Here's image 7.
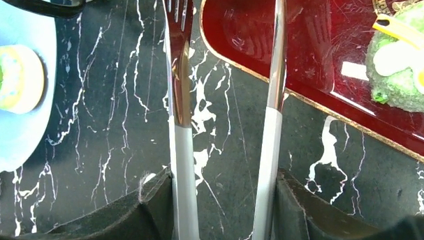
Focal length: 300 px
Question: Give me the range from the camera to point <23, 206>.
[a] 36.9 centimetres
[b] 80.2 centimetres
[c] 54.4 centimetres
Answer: [a]

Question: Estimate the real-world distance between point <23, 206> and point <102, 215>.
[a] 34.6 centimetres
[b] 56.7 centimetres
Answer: [a]

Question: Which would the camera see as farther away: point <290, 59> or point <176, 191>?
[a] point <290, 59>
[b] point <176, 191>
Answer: [a]

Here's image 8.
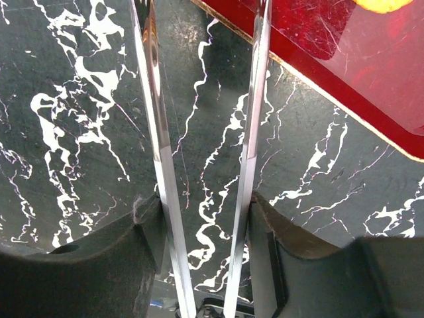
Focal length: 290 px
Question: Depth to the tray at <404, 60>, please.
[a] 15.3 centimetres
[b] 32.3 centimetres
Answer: [a]

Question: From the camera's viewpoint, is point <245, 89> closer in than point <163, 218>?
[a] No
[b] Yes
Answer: [a]

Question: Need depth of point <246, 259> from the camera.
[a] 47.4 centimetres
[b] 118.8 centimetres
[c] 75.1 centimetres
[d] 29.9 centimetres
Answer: [d]

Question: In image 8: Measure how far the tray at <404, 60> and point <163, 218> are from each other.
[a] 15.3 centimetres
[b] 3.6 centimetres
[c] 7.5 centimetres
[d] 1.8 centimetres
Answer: [a]

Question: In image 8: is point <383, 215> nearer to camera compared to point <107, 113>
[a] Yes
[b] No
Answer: [b]

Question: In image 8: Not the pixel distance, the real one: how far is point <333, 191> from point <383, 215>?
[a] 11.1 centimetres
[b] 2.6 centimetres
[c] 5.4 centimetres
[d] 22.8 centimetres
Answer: [c]

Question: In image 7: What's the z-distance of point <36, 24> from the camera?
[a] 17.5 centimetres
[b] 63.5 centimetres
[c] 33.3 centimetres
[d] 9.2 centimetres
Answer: [c]

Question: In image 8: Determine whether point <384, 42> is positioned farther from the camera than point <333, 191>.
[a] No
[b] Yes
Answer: [a]

